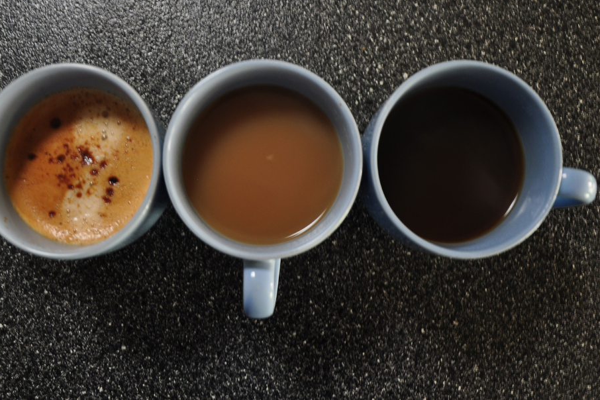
Q: Width across the ceramic mug at pixel x=263, y=253, please.
A: 0.080 m
Q: What's the camera's distance to the mug with black coffee at pixel x=465, y=162?
A: 0.240 m
Q: Quick one: depth of the ceramic mug at pixel x=263, y=253?
A: 0.201 m
Q: Do you know how wide the mug with black coffee at pixel x=465, y=162 is?
A: 0.088 m
